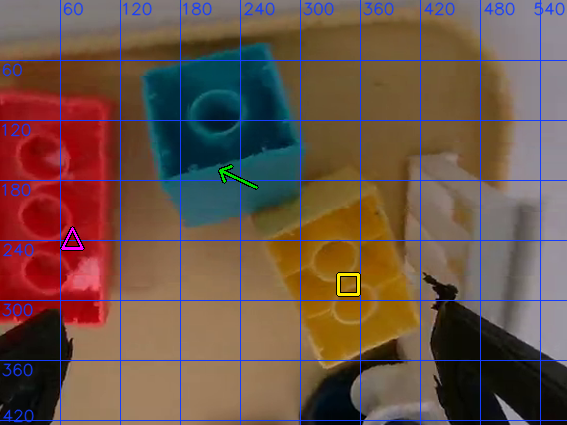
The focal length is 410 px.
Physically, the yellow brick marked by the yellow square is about 0.05 m in length.
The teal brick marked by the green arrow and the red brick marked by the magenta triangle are 0.05 m apart.
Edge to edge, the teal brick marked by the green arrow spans 0.03 m.
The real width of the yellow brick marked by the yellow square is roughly 0.03 m.
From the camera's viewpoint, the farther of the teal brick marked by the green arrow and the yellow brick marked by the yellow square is the yellow brick.
